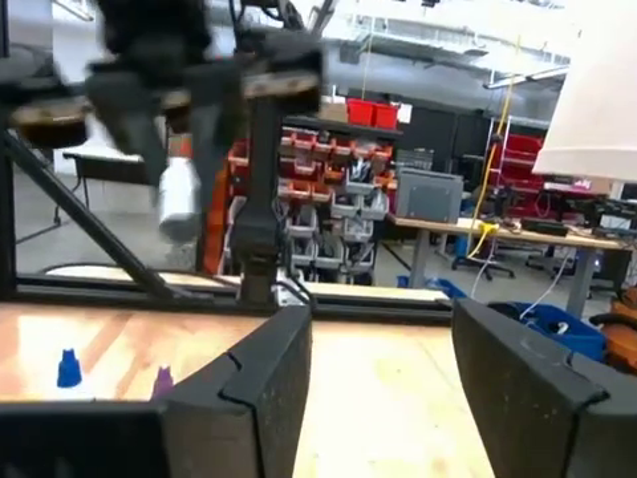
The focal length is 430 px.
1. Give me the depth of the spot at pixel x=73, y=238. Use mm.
roughly 3433 mm
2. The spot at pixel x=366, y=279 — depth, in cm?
roughly 247.7 cm
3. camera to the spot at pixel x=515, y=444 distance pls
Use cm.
roughly 7.4 cm
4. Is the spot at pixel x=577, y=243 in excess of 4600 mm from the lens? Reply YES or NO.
NO
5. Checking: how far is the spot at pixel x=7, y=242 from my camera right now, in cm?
roughly 61.3 cm
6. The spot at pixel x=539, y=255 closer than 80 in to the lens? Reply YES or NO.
NO
